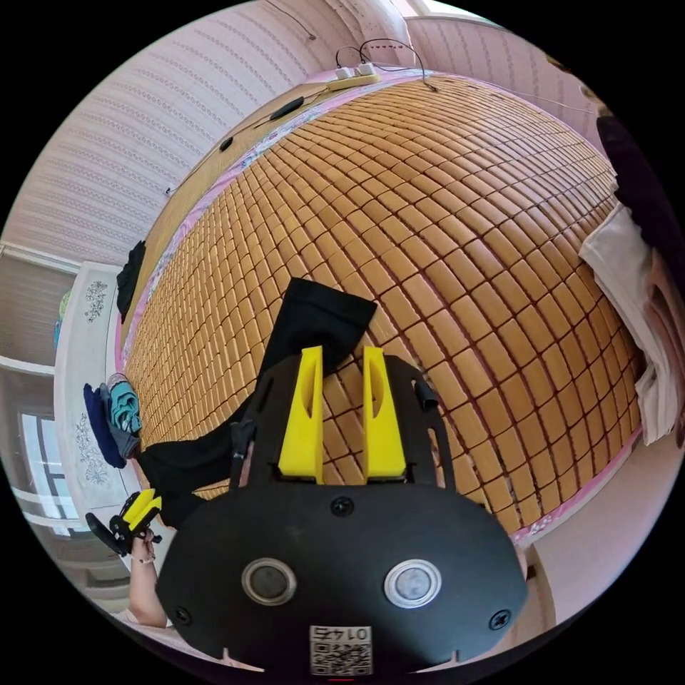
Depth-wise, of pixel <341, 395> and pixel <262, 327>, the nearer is pixel <341, 395>.
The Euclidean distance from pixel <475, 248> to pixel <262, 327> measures 28.2 centimetres.
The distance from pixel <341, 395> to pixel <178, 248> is 76.2 centimetres.
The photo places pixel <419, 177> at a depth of 19.9 centimetres.
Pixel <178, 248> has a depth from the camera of 50.1 centimetres.
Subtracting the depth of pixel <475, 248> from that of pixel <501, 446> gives -2.5 centimetres.
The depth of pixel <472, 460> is 15.1 centimetres.
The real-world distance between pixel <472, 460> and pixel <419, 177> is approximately 34.5 centimetres.
